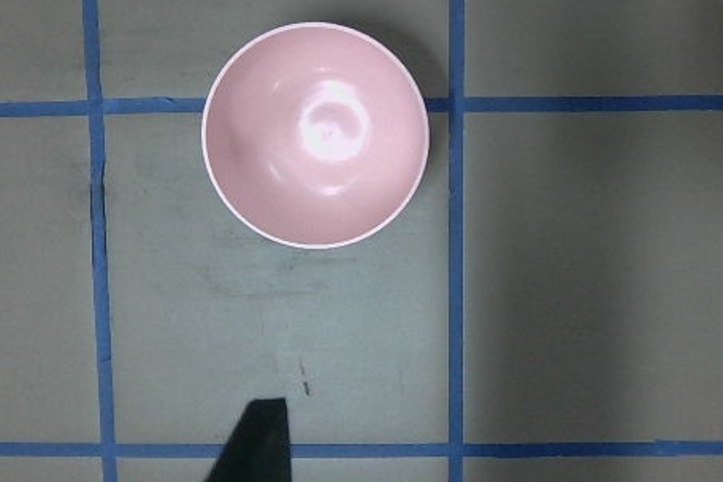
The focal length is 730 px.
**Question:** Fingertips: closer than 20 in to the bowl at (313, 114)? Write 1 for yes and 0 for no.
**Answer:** 1

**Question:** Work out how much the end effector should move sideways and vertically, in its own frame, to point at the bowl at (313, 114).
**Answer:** left 4.0 in, up 1.8 in

